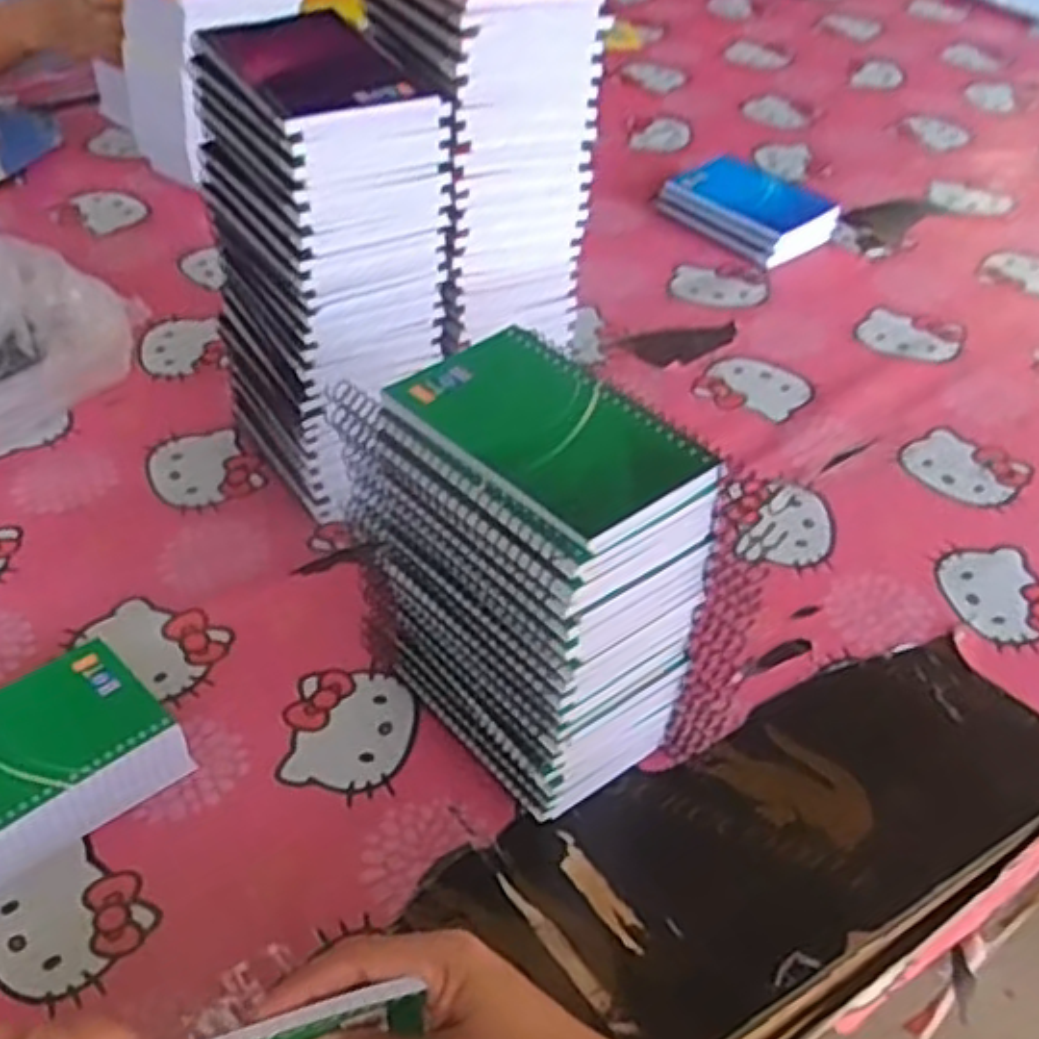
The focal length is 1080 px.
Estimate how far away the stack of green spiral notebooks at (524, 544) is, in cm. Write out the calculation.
Opposite edges: (524, 329), (524, 811)
Real size ≈ 23.0 cm
Apparent size = 811 - 329 = 482 px
Distance = focal length * real size / apparent size = 1080 * 23.0 / 482 = 51.5 cm
